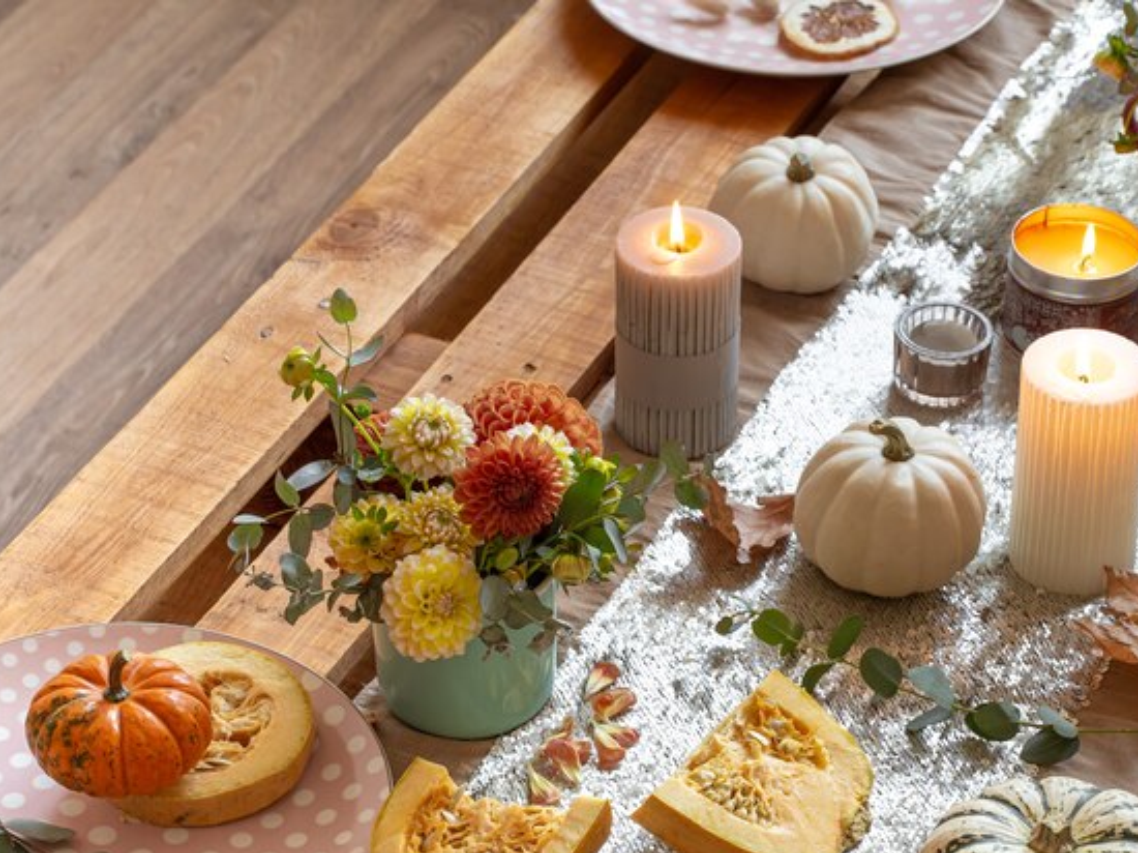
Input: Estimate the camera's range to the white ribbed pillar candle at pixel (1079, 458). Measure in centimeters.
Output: 177 cm
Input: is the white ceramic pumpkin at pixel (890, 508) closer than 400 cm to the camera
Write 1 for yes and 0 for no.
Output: 1
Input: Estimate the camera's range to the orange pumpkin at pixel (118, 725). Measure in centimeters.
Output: 160 cm
